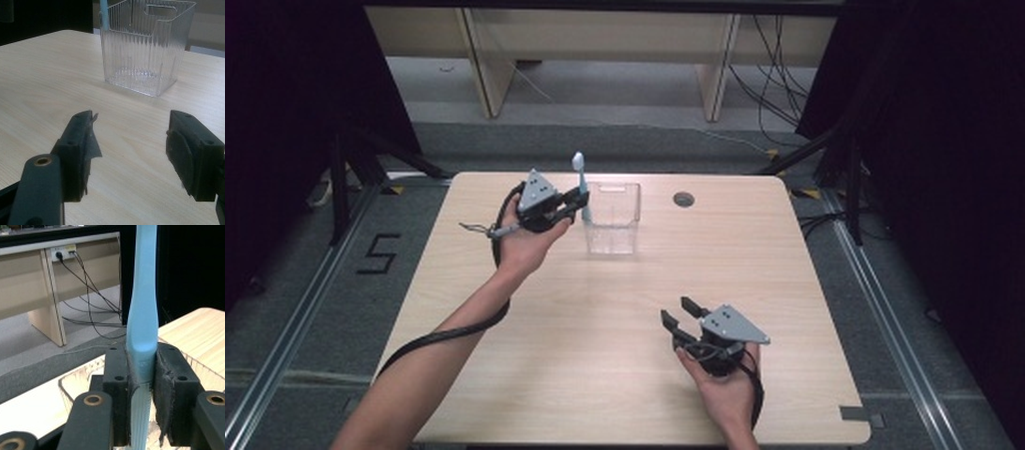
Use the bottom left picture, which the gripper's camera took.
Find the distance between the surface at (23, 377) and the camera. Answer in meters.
Approximately 1.317 m
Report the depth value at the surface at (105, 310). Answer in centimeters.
Approximately 192.6 cm
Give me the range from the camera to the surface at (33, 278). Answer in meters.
Approximately 1.289 m
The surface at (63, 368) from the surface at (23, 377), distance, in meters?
Approximately 0.217 m
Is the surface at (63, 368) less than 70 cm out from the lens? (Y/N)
N
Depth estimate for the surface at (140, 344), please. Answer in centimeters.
Approximately 9.0 cm
